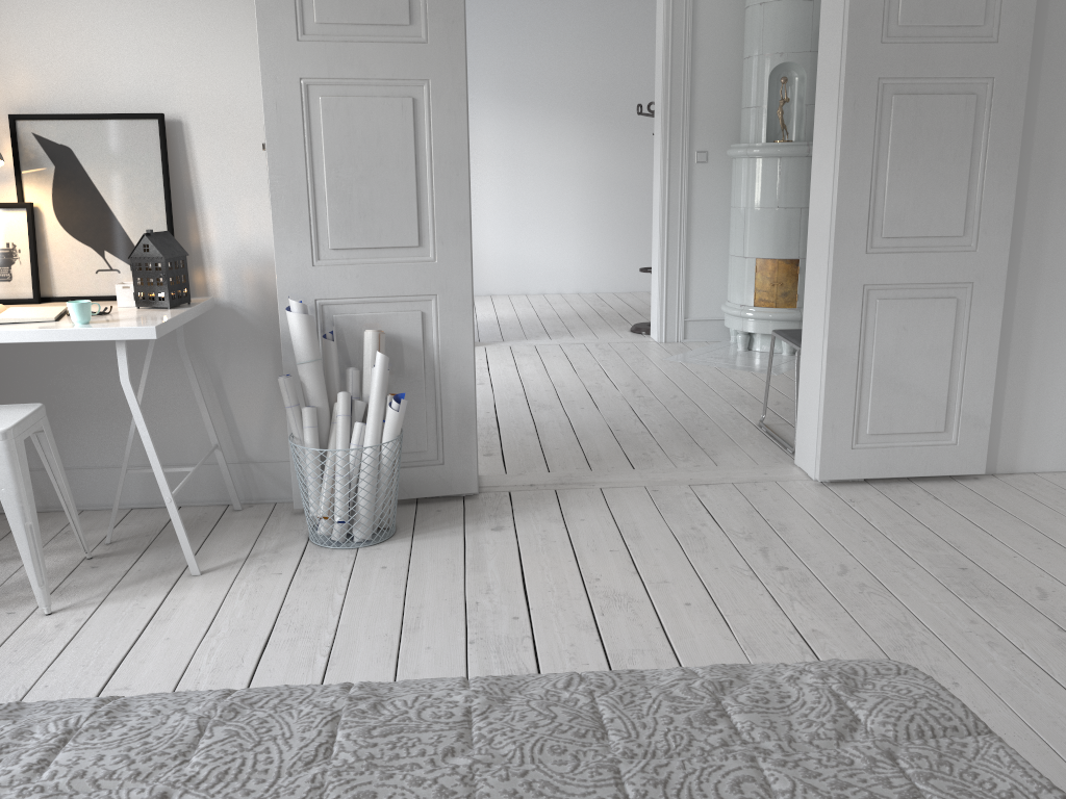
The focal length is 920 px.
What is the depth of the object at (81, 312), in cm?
265.4
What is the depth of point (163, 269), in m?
2.896
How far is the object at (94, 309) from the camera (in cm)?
280.3
